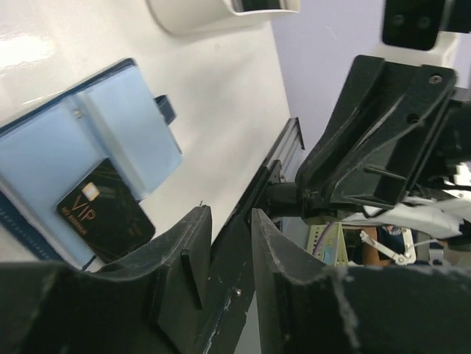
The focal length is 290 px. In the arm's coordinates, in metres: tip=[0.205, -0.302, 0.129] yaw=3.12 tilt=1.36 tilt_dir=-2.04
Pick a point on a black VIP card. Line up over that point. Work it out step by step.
Black VIP card: at (100, 208)
Going straight down, the gripper lands at: (82, 215)
Error right in the image ≈ 0.013 m
Error up in the image ≈ 0.006 m
Image right, in the arm's axes = (cos(yaw), sin(yaw)) = (cos(3.12), sin(3.12)) = (-1.000, 0.022)
Image up, in the arm's axes = (-sin(yaw), cos(yaw)) = (-0.022, -1.000)
Move = error right * image right + error up * image up = 0.013 * (-1.000, 0.022) + 0.006 * (-0.022, -1.000) = (-0.013, -0.006) m
Goal = tip + move = (0.205, -0.302) + (-0.013, -0.006) = (0.192, -0.308) m
Distance to move = sqrt((-0.013)^2 + (-0.006)^2) = 0.014 m
Already lined up (within 0.02 m)? 0.014 < 0.02, so yes
